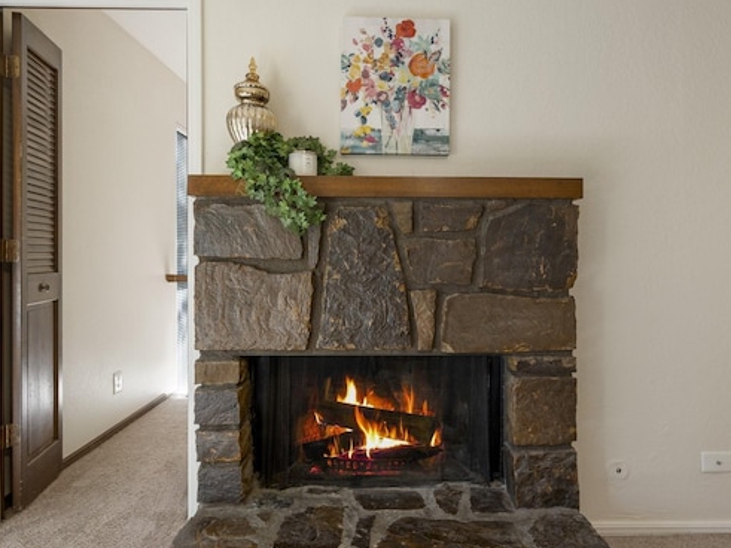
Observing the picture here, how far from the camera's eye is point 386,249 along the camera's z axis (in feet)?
6.04

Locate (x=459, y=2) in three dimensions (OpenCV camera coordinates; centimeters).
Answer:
(36, -104, 201)

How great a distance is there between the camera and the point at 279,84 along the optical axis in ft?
6.71

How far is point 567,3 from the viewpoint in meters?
2.00

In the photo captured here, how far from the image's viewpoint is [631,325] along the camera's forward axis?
6.78ft

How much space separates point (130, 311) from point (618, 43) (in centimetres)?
306

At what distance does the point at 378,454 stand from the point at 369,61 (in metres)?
1.52

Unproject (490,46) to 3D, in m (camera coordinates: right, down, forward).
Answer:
(0.48, -0.88, 2.02)

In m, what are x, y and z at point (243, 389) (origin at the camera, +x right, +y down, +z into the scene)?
(-0.44, 0.41, 1.96)

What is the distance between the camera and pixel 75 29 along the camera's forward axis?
2869mm

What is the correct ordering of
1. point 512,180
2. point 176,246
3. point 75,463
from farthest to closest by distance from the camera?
1. point 176,246
2. point 75,463
3. point 512,180

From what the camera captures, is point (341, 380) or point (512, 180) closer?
point (512, 180)

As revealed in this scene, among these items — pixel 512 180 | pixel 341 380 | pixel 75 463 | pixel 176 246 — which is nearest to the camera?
pixel 512 180

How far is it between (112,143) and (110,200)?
34 cm

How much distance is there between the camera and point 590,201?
6.70 feet

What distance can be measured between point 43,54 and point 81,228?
912 mm

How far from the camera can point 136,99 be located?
3515mm

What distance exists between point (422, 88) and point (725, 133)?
47.4 inches

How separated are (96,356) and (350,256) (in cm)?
199

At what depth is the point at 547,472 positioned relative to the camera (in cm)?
189

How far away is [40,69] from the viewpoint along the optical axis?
2.41 m

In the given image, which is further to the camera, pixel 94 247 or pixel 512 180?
pixel 94 247
